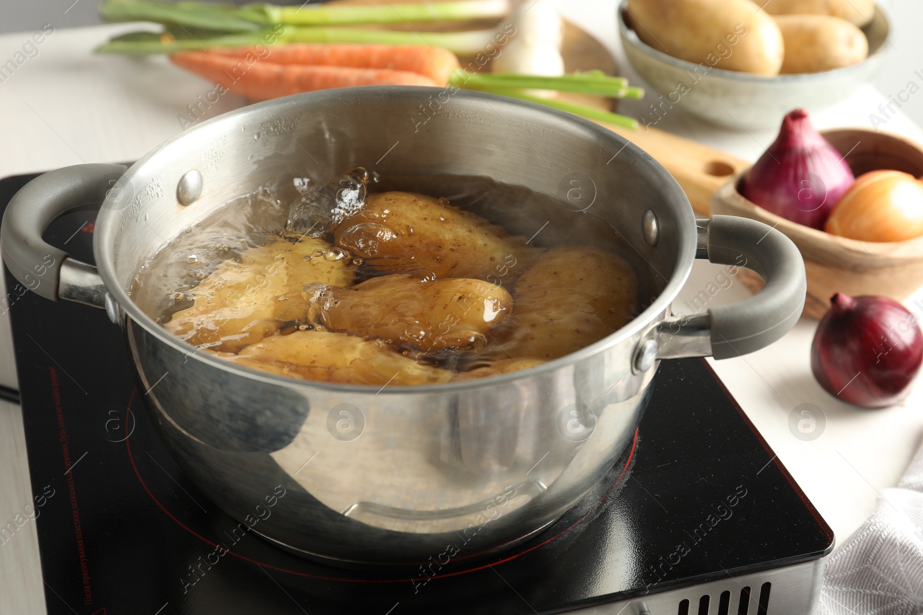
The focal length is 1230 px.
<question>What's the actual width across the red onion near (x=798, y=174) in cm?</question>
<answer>6.0 cm</answer>
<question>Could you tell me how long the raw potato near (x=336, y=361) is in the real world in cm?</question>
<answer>9.1 cm</answer>
